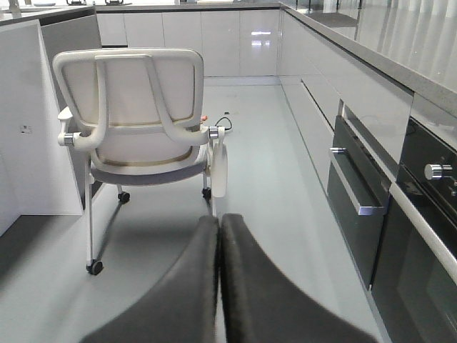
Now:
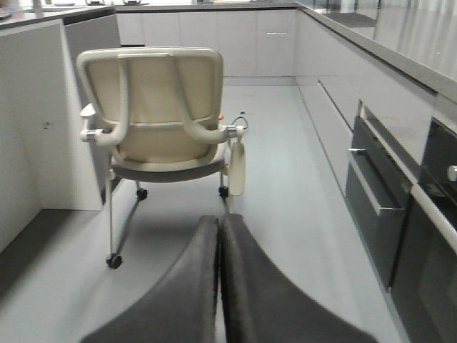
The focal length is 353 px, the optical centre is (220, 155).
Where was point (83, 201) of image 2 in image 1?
[63, 207]
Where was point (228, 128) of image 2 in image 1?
[210, 129]
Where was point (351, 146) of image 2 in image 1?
[333, 145]
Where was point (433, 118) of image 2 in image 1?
[410, 117]
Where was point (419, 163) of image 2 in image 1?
[397, 162]
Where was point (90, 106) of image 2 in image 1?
[67, 108]
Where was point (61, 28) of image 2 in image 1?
[38, 29]
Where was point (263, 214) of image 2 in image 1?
[247, 215]
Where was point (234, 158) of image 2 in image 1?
[216, 160]
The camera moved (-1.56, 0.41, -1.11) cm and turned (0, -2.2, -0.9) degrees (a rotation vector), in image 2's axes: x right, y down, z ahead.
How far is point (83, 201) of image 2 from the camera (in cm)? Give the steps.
In image 1: (63, 207)
Lens distortion: small
With the camera's turn undone = (63, 207) rotated by (0, 2.2, 0.9) degrees = (78, 204)
Shift in x = 78 - 83 = -5 px, too small to triangulate
Depth by eye ≈ 175.2 cm
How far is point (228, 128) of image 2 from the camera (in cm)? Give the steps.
In image 1: (210, 129)
Lens distortion: small
With the camera's turn undone = (210, 129) rotated by (0, 2.2, 0.9) degrees = (224, 129)
Shift in x = 224 - 228 = -4 px, too small to triangulate
Depth by eye ≈ 118.8 cm
